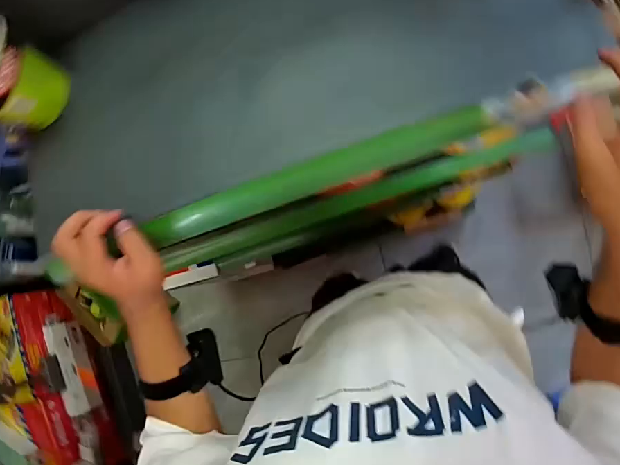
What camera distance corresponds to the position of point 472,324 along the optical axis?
432 mm

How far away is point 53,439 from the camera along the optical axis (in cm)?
115.7

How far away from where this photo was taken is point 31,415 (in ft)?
3.788

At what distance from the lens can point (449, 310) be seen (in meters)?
0.466

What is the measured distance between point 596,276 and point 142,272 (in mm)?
440

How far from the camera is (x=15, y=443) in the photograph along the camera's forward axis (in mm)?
1049

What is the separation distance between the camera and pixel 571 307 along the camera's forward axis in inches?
14.43

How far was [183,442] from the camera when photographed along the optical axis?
399 mm

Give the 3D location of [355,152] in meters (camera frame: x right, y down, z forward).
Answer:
(0.045, -0.077, 0.409)

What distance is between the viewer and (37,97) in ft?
1.282

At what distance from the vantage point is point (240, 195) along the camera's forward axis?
0.416m

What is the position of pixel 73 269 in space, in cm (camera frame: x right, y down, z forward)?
(-23.5, 3.8, 37.8)

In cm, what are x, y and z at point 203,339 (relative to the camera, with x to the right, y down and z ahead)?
(-13.1, 13.3, 50.7)
